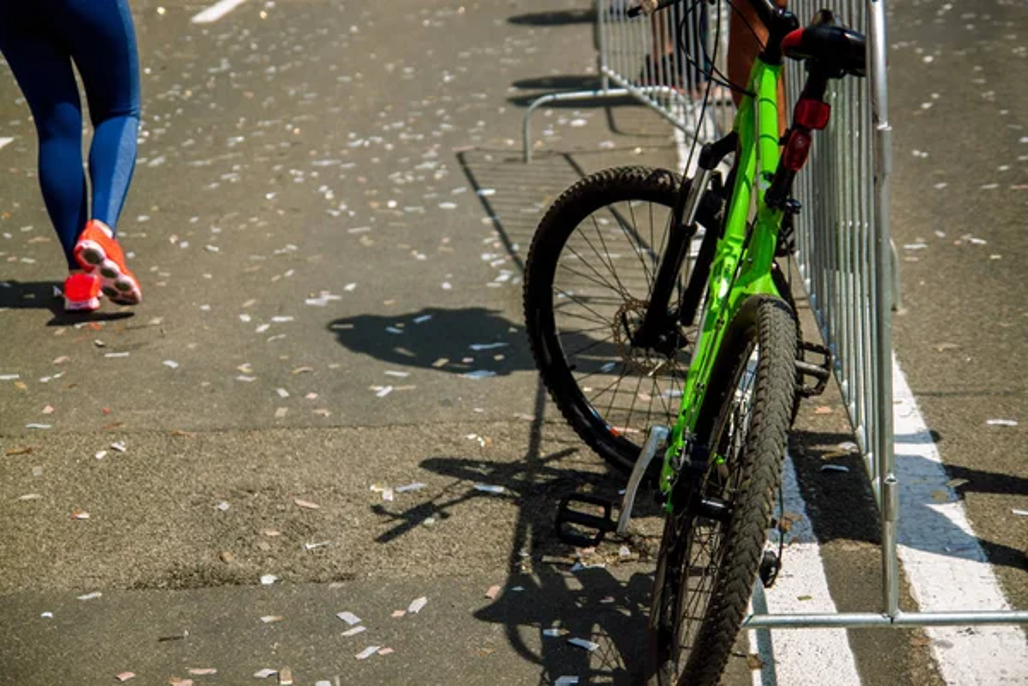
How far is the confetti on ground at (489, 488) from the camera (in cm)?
494.9
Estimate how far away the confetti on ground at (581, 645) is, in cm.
394.7
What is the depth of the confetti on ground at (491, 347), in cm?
631.2
